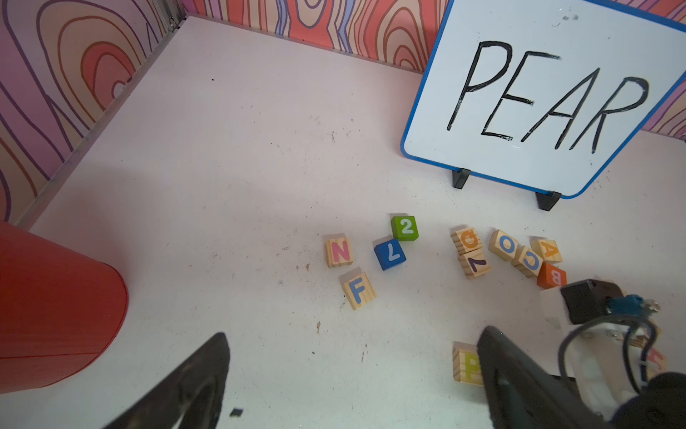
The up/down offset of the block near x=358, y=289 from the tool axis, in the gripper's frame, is 11 cm down.
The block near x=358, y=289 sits 18 cm from the gripper's fingertips.
